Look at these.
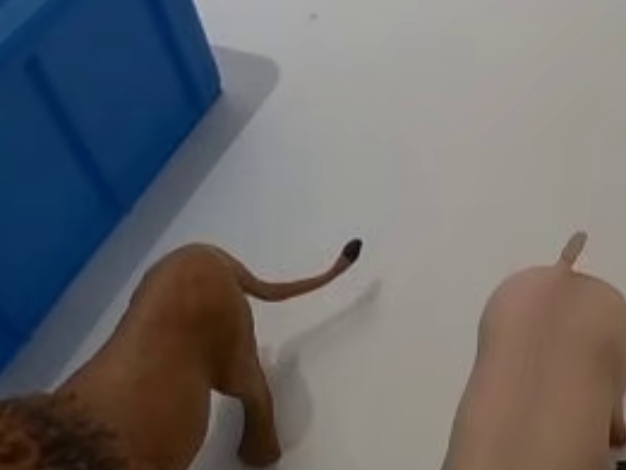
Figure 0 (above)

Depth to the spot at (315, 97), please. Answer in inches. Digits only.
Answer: 12.0
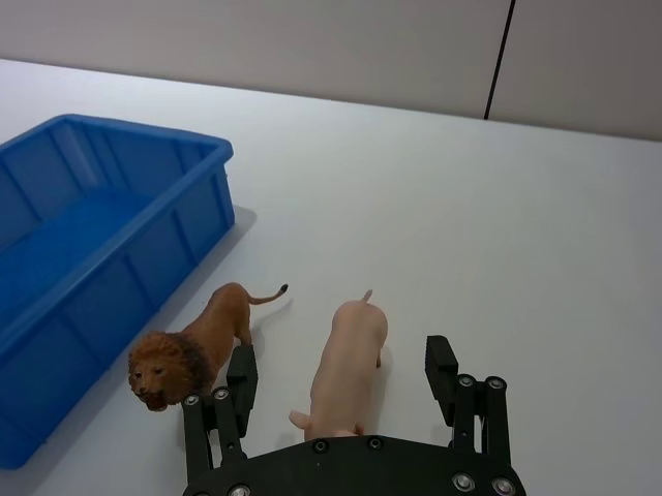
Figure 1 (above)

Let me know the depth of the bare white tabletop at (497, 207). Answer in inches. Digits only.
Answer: 13.8
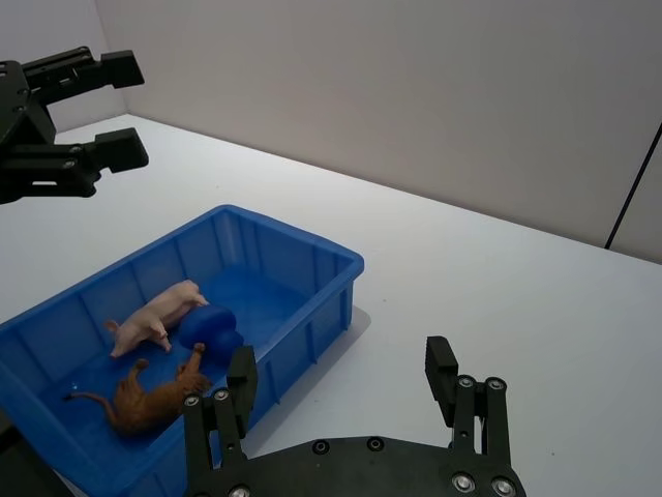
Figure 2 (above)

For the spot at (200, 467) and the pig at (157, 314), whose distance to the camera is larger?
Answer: pig at (157, 314)
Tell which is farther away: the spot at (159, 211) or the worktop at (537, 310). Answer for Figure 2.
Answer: spot at (159, 211)
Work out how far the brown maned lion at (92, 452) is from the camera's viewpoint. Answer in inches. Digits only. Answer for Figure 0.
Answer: 6.2
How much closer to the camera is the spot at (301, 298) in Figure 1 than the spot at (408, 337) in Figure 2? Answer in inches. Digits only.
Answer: 3.3
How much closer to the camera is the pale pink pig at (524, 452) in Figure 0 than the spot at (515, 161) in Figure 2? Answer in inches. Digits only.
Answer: 13.0
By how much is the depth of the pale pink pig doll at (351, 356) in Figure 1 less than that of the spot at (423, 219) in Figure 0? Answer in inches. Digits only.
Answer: 2.3
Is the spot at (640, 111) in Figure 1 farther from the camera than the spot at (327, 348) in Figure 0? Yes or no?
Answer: yes
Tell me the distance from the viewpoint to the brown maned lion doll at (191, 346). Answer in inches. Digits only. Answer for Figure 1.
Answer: 7.3
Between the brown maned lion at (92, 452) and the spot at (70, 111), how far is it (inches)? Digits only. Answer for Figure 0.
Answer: 4.8
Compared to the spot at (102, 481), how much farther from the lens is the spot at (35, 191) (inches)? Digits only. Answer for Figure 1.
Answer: 5.4
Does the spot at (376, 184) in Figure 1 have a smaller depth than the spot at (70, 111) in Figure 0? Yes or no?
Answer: no
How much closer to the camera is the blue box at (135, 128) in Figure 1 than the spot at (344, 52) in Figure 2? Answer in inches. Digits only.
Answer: 8.6
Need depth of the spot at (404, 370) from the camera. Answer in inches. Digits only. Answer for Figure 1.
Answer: 9.5
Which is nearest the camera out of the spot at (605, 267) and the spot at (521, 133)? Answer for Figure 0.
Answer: spot at (605, 267)
